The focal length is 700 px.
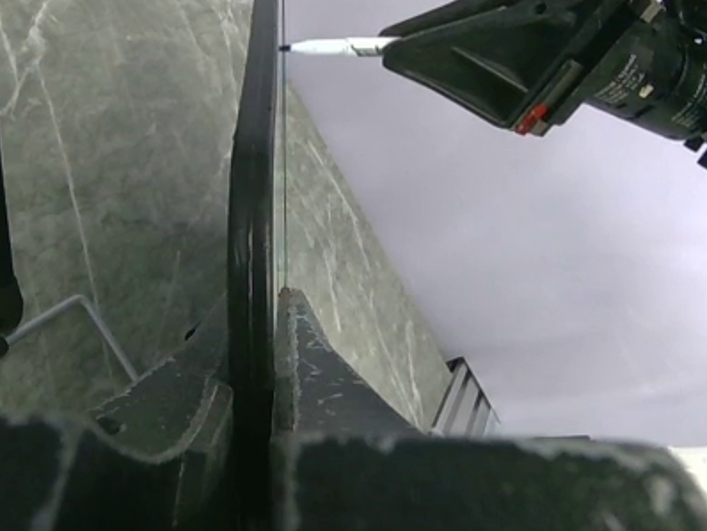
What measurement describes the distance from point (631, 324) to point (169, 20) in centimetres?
56.4

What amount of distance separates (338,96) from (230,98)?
19.8 centimetres

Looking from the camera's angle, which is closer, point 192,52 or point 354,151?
point 192,52

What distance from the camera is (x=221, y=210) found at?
1.758ft

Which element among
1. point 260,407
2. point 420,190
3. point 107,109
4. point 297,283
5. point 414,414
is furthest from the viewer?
point 420,190

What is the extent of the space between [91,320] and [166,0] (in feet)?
1.137

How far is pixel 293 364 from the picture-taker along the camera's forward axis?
3.88 inches

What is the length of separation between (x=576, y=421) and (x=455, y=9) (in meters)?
0.592

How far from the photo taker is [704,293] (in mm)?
738

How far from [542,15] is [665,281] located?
485 millimetres

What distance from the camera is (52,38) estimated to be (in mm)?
441

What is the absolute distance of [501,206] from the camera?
30.46 inches

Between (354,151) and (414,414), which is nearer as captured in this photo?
(414,414)

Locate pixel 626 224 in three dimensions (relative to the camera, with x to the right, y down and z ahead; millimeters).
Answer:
(281, -43, 741)

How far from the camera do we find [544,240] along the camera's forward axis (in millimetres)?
771

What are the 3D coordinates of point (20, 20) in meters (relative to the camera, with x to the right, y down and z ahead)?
(-0.214, -0.157, 0.421)

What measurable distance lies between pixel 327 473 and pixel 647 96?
16.05 inches

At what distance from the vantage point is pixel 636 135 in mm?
713

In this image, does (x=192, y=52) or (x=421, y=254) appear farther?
(x=421, y=254)

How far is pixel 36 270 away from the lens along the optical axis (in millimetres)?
358

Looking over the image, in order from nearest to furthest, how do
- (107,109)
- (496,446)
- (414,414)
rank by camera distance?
(496,446) < (107,109) < (414,414)

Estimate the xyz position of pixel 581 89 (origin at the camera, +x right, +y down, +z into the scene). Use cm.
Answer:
(11.8, -9.2, 36.5)

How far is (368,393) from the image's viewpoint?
9.1cm
